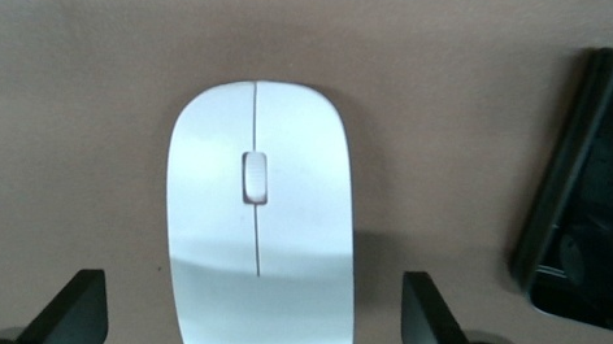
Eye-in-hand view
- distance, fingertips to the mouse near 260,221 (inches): 1.4
